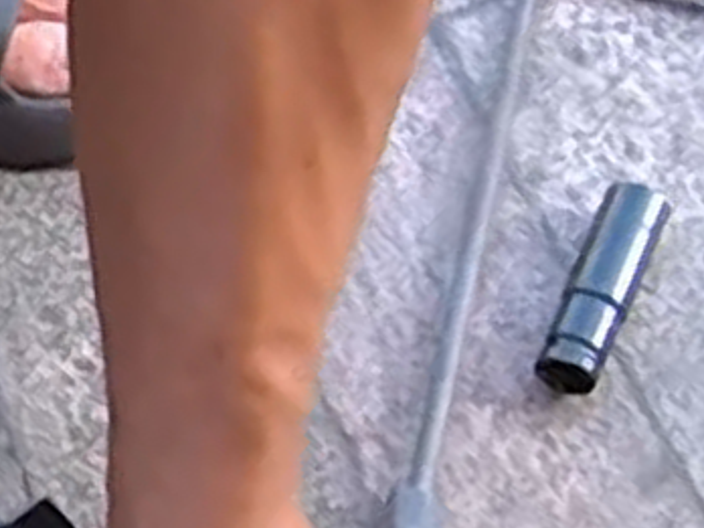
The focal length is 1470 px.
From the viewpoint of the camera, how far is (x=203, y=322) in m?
0.288

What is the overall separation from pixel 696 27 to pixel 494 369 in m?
0.169

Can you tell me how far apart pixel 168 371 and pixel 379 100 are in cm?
7.0

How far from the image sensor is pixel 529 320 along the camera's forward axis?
50.9cm

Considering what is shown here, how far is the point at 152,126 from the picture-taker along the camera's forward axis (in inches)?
10.98

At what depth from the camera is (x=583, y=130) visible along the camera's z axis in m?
0.548

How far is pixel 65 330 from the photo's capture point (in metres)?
0.488

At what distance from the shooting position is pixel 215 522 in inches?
12.02

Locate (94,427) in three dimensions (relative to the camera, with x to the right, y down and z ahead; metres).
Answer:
(-0.084, 0.053, 0.475)

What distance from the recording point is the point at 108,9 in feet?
0.904

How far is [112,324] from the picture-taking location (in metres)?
0.308

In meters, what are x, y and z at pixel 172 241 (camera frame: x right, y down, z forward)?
(-0.035, -0.004, 0.286)

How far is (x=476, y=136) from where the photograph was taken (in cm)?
54.4

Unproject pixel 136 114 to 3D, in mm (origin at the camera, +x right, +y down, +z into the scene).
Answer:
(-42, -29, 281)
